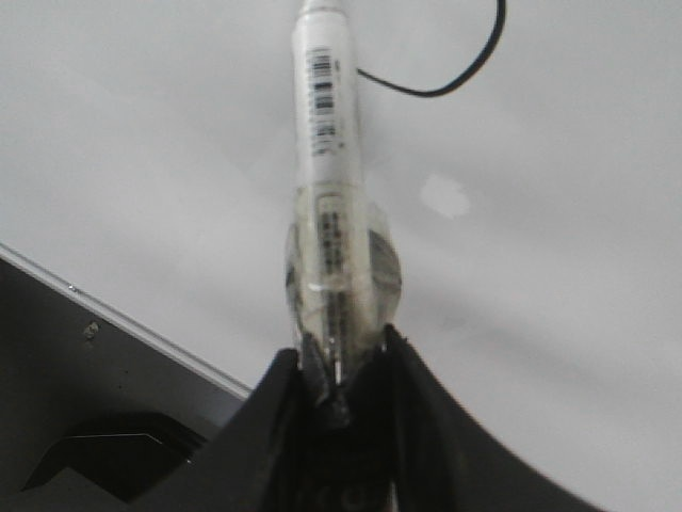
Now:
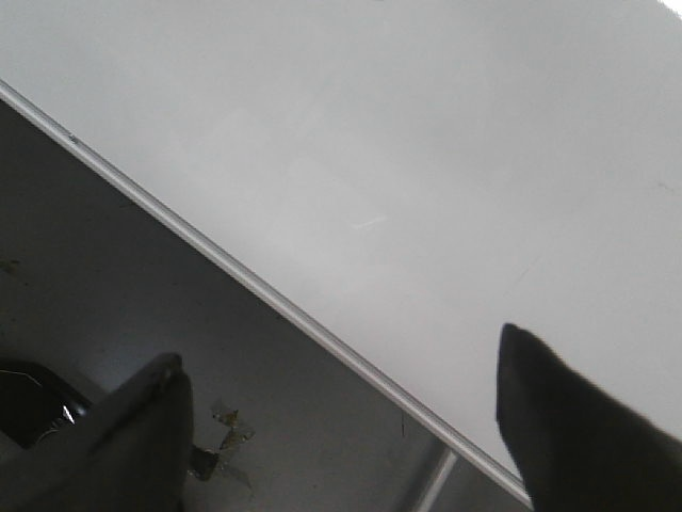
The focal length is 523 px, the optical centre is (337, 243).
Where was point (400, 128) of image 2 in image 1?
[508, 289]
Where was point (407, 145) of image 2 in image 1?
[527, 312]
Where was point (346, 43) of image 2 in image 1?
[385, 170]
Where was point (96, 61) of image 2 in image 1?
[62, 209]
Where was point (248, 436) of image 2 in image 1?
hidden
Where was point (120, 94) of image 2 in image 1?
[103, 243]
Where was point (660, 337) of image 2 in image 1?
out of view
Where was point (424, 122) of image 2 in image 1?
[554, 281]
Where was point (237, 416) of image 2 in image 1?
hidden
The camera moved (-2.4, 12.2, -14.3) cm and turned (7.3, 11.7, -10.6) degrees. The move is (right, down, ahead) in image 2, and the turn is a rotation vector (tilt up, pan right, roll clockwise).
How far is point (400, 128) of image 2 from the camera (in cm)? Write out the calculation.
Match in image 1: (508, 289)
Lens distortion: small
Corrected for the turn = (508, 289) rotated by (-7.3, -11.7, 10.6) degrees = (382, 374)
Parallax in y = 374 − 128 = 246 px
Pixels from centre = 374 − 243 = 131 px
Depth = (focal length × move down − pixels from centre × move ahead) / parallax = (523 × 12.2 − 131 × (-14.3)) / 246 = (6380.6 − (-1873.3)) / 246 = 8253.9 / 246 = 33.6 cm
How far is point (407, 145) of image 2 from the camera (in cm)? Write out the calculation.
Match in image 1: (527, 312)
Lens distortion: small
Corrected for the turn = (527, 312) rotated by (-7.3, -11.7, 10.6) degrees = (396, 400)
Parallax in y = 400 − 145 = 255 px
Pixels from centre = 400 − 243 = 157 px
Depth = (focal length × move down − pixels from centre × move ahead) / parallax = (523 × 12.2 − 157 × (-14.3)) / 255 = (6380.6 − (-2245.1)) / 255 = 8625.7 / 255 = 33.8 cm
